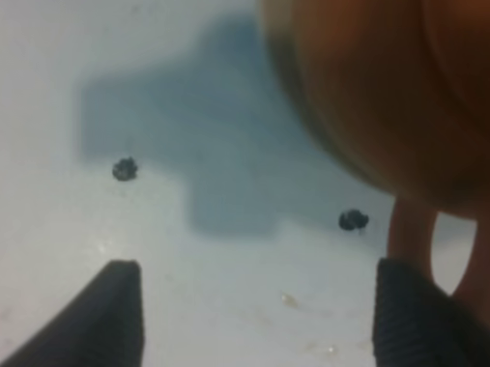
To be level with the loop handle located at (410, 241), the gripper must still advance 0.034m.
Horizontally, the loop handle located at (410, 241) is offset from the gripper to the right.
